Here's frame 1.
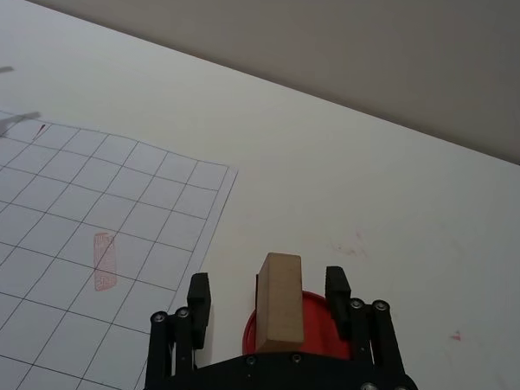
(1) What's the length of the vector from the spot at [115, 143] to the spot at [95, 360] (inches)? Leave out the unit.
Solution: 6.4
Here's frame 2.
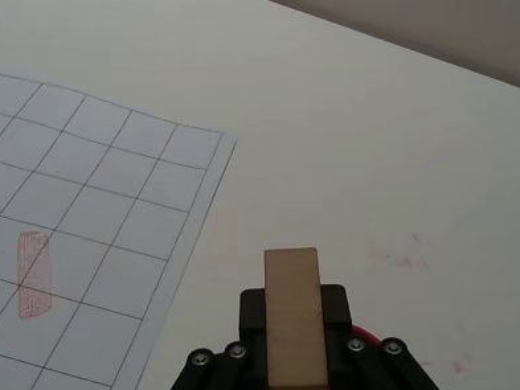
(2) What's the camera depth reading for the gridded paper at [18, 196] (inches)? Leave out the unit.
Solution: 9.8
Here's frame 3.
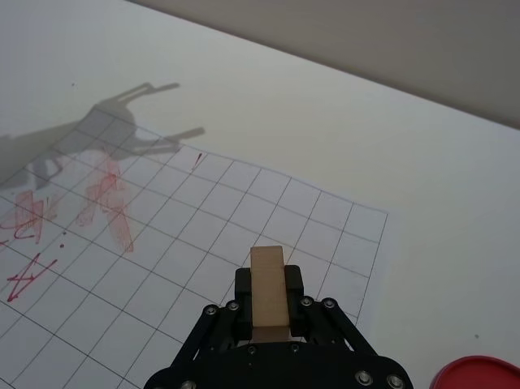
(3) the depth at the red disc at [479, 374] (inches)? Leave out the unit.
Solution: 6.9
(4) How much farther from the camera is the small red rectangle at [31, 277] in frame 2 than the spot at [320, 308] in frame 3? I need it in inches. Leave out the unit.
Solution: 3.3
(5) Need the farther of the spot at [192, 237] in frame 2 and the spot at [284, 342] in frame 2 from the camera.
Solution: spot at [192, 237] in frame 2
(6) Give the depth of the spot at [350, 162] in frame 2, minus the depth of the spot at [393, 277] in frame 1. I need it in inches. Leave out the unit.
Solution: 1.7
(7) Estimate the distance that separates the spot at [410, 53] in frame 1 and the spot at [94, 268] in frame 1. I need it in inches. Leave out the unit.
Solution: 13.1
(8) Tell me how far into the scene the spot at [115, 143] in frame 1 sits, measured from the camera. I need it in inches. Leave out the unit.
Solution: 10.9
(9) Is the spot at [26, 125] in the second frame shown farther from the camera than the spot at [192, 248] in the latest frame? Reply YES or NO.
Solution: YES
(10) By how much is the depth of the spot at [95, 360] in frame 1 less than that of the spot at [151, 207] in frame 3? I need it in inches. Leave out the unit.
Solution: 2.5
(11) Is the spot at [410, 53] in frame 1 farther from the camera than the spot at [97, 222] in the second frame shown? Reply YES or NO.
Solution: YES
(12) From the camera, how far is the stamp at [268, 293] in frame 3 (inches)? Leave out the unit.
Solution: 6.0
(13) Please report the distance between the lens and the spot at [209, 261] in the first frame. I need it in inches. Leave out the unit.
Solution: 9.1
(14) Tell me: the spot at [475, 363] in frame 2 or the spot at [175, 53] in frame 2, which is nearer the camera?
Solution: spot at [475, 363] in frame 2
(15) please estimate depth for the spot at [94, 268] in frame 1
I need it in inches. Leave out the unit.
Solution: 8.5
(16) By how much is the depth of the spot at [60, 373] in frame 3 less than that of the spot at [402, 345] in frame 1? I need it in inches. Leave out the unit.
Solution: 1.2
